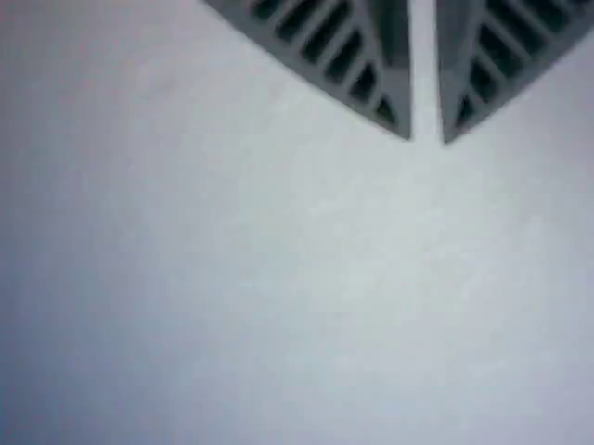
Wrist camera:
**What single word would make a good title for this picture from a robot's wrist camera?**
Gripper

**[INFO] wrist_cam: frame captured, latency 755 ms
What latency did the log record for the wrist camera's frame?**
755 ms

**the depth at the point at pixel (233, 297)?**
186 mm

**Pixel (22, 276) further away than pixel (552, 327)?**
yes

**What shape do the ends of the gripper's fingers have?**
They taper to points, like narrow triangles.

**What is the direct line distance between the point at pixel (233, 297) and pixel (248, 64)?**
149 mm

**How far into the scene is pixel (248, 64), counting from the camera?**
259 mm

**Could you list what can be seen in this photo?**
Two dark grey slotted gripper fingers and a plain, pale surface are in view.

